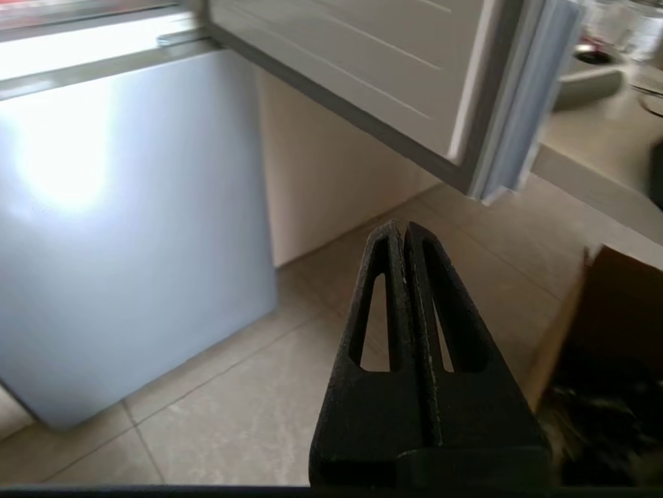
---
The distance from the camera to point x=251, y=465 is 1099 millimetres.
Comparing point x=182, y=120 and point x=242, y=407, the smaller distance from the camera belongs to point x=182, y=120.
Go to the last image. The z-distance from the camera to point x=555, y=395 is 1190 millimetres.
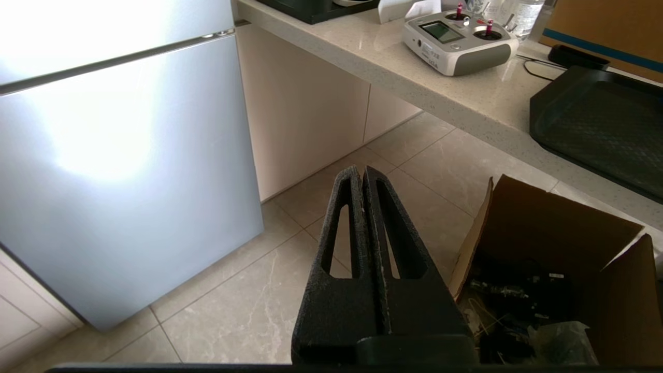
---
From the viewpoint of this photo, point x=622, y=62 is 648 millimetres away.
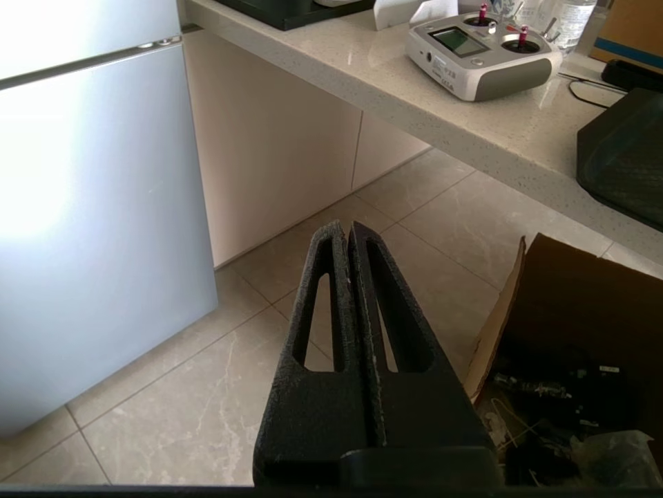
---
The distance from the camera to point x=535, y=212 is 1884 millimetres.
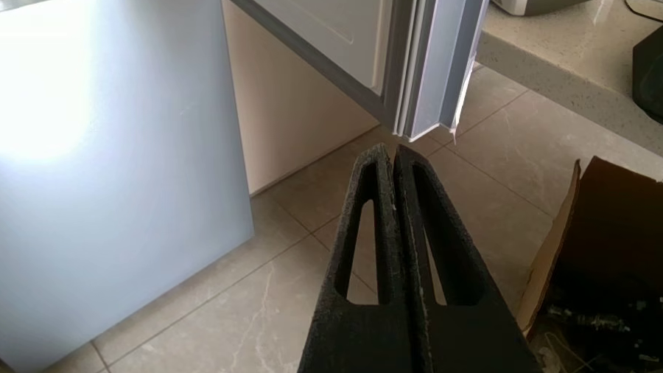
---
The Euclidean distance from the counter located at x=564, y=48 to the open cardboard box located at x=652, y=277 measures 940 millimetres.
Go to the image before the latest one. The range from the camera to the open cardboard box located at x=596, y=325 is 1213 millimetres.
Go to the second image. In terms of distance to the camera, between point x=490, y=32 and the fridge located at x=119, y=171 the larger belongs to the fridge located at x=119, y=171.
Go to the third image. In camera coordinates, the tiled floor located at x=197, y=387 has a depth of 1208 millimetres.
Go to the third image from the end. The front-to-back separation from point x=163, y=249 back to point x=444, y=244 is 373 millimetres.
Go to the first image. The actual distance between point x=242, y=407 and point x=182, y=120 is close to 744 millimetres.
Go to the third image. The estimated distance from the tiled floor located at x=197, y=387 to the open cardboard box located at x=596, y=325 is 1083 millimetres.
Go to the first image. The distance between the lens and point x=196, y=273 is 1096 millimetres.
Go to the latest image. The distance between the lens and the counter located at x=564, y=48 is 537 millimetres.
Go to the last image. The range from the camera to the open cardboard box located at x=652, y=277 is 1186 millimetres.
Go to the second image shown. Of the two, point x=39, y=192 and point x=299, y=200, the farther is point x=299, y=200.
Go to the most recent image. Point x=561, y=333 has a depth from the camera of 1228 millimetres.
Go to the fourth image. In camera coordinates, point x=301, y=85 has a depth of 1294 millimetres.
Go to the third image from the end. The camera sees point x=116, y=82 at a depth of 705 millimetres.
